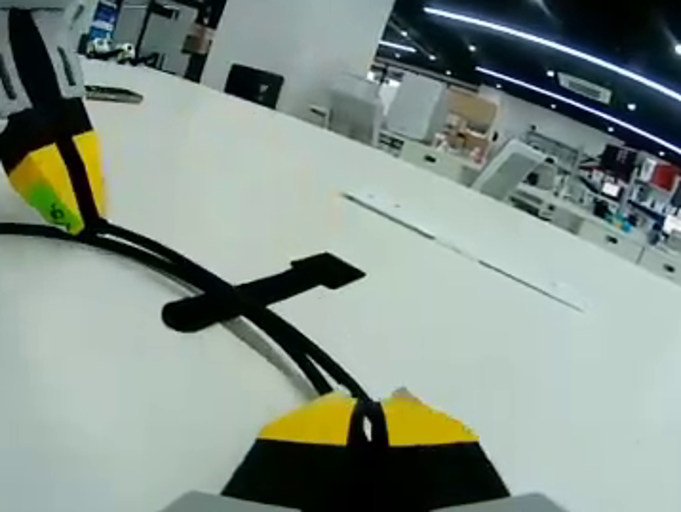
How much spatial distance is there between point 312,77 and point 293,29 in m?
0.399

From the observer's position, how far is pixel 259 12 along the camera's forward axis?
268.2 cm

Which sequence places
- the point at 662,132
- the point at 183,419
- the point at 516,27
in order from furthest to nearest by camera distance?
the point at 662,132 > the point at 516,27 > the point at 183,419

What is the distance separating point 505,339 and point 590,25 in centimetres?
460.8

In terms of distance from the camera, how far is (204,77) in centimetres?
301.7

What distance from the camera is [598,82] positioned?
4435 mm

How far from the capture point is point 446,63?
193.77 inches

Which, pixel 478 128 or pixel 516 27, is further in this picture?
pixel 516 27

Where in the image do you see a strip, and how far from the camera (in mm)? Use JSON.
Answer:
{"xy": [451, 244], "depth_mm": 400}

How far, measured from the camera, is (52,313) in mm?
128

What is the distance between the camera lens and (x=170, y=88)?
38.14 inches

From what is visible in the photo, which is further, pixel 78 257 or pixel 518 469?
pixel 78 257

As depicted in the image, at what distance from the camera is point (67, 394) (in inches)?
3.97

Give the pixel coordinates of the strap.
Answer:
[263,292]

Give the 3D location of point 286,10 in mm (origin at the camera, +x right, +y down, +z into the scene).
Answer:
(-432, -1816, 2577)

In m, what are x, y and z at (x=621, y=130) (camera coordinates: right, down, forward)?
(4.064, -1.707, 4.562)

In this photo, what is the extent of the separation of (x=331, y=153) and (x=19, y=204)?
606 mm

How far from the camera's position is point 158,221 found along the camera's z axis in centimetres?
23.7

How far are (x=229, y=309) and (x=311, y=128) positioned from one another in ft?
3.058
